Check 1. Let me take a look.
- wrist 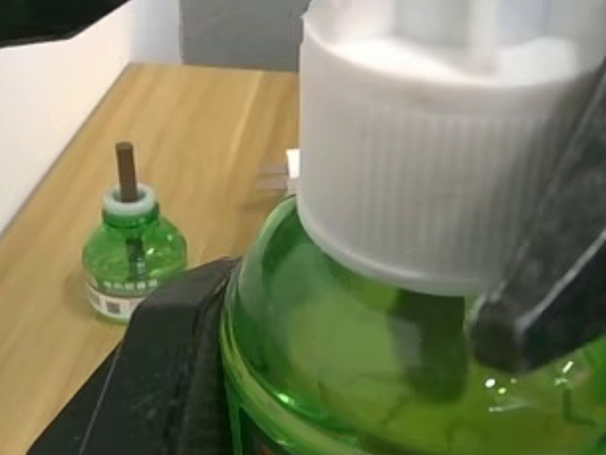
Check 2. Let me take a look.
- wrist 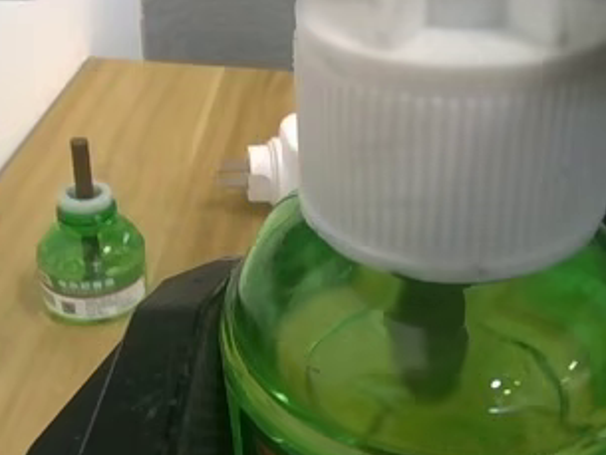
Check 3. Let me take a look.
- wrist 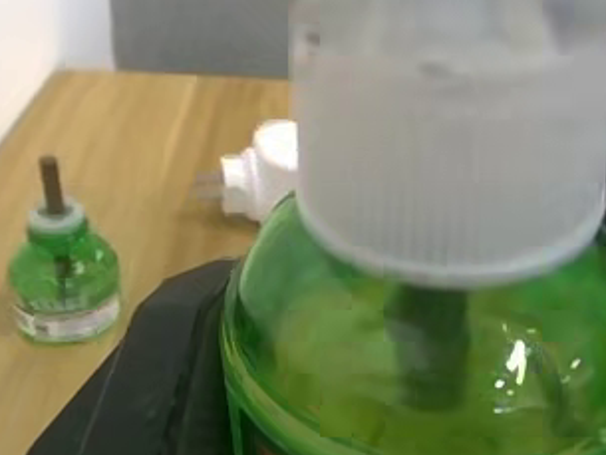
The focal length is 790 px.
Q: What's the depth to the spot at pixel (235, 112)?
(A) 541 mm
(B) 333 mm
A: (A)
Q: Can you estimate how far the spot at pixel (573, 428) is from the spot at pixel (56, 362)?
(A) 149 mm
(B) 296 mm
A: (B)
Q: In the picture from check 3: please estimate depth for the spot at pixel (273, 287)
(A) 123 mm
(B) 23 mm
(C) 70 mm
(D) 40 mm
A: (C)
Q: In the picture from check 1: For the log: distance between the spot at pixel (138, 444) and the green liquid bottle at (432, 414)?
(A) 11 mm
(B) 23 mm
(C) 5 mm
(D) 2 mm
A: (B)
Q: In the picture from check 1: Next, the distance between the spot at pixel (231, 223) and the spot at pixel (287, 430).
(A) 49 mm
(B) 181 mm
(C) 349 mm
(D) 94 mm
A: (C)
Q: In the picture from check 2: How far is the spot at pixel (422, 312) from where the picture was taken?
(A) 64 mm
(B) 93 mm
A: (A)
